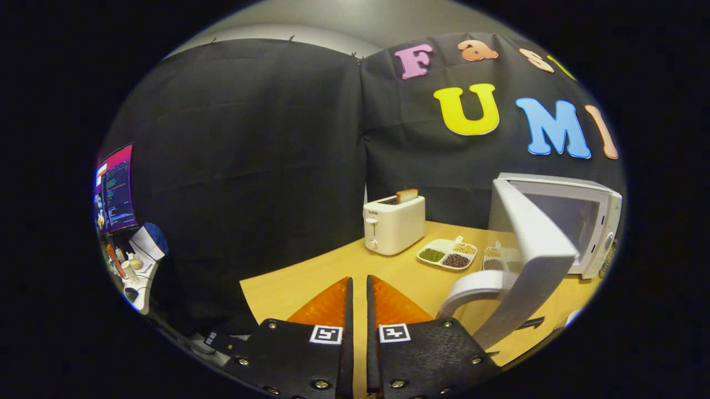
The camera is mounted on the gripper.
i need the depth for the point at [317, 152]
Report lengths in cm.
82.1 centimeters
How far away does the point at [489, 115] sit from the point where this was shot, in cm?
53.4 centimeters
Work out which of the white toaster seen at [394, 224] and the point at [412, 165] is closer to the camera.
the white toaster seen at [394, 224]
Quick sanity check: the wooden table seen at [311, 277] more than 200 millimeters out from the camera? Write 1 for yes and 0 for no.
1
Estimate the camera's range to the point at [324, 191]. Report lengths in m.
0.873 meters
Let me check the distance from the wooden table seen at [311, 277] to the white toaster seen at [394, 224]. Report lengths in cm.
25.1 centimeters
